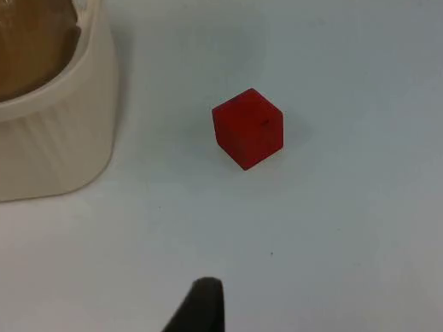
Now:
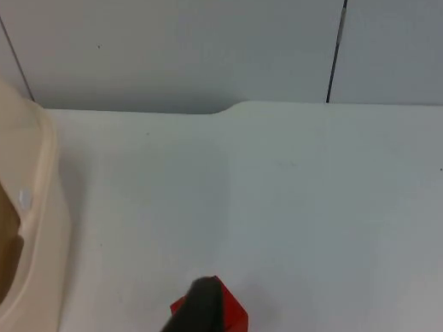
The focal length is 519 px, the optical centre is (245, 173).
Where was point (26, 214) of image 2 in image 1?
[81, 11]
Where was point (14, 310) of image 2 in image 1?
[76, 74]
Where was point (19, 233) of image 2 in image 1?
[76, 24]
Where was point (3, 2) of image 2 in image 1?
out of view
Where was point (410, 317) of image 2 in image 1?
[437, 128]
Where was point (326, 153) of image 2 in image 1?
[355, 12]
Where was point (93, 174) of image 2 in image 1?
[136, 38]
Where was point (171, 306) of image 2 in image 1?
[213, 116]
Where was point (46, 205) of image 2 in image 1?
[98, 13]
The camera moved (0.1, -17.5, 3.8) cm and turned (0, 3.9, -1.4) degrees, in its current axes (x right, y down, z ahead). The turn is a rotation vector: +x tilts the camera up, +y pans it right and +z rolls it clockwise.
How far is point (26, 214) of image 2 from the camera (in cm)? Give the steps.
In image 1: (81, 11)
Lens distortion: small
Corrected for the turn = (81, 11) rotated by (0, -3.9, 1.4) degrees = (45, 3)
Parallax in y = 3 - 214 = -211 px
Pixels from centre = 3 - 173 = -170 px
Depth = (focal length * move down - pixels from centre * move ahead) / parallax = (519 * (-17.5) - (-170) * 3.8) / (-211) = (-9082.5 - (-646)) / (-211) = -8436.5 / (-211) = 40.0 cm
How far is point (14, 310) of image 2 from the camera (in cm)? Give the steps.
In image 1: (76, 74)
Lens distortion: small
Corrected for the turn = (76, 74) rotated by (0, -3.9, 1.4) degrees = (39, 67)
Parallax in y = 67 - 310 = -243 px
Pixels from centre = 67 - 173 = -106 px
Depth = (focal length * move down - pixels from centre * move ahead) / parallax = (519 * (-17.5) - (-106) * 3.8) / (-243) = (-9082.5 - (-402.8)) / (-243) = -8679.7 / (-243) = 35.7 cm
